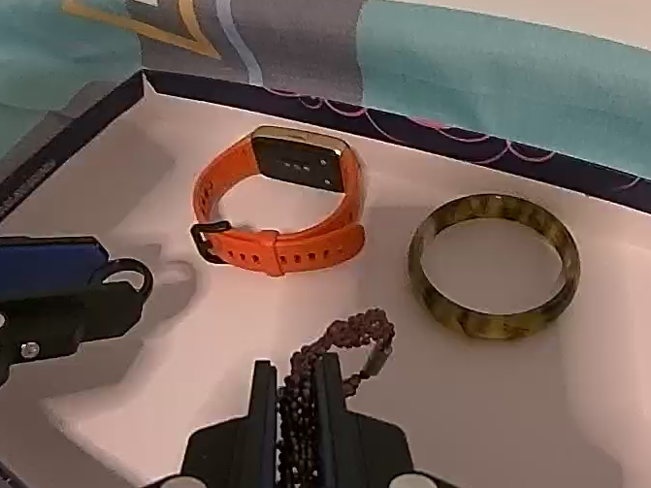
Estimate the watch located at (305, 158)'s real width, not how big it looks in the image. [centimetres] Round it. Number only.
7
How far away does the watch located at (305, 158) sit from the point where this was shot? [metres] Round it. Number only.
0.24
